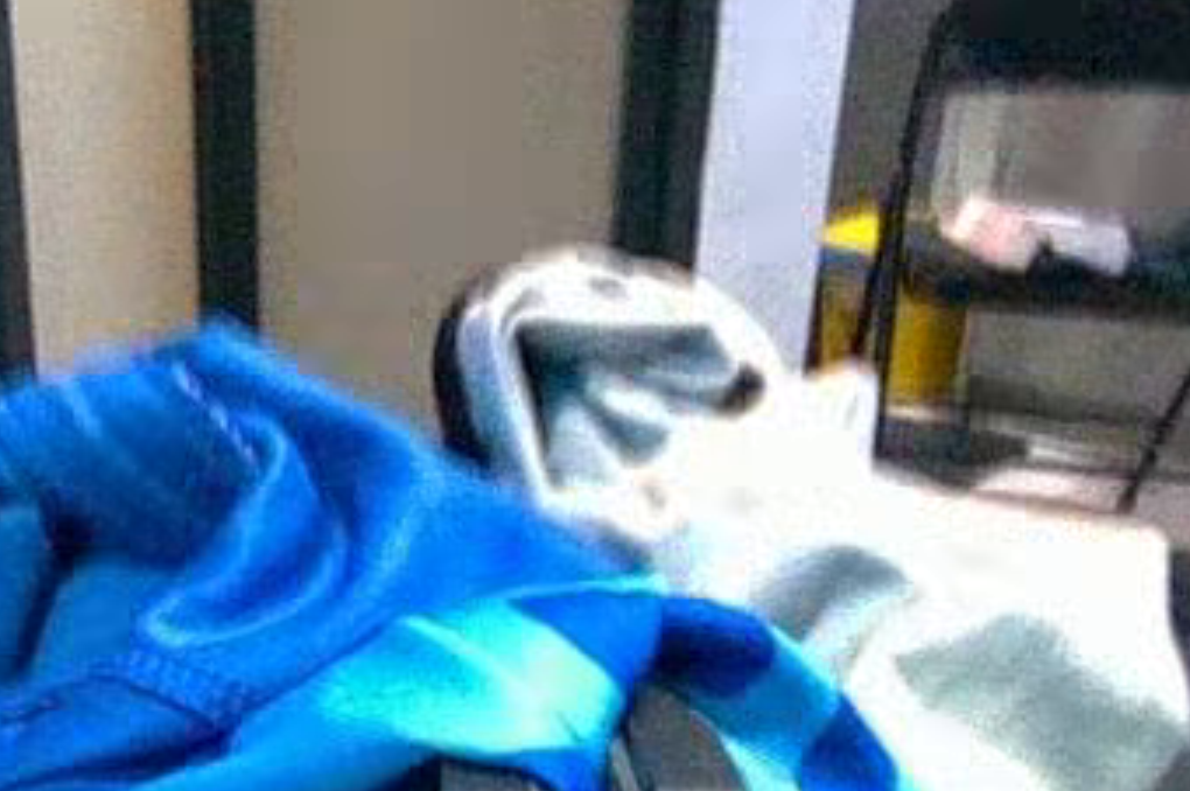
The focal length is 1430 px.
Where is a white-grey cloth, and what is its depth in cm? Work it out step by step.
Pixel: (995, 631)
Edge pixels: (455, 326), (1182, 747)
Apparent size = √((1182 - 455)² + (747 - 326)²) = 840 px
Physical size ≈ 15.4 cm
Depth = focal length × physical size / apparent size = 1430 × 15.4 / 840 = 26.2 cm
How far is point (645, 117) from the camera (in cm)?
107.4
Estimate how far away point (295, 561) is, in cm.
14.1
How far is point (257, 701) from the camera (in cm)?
12.5
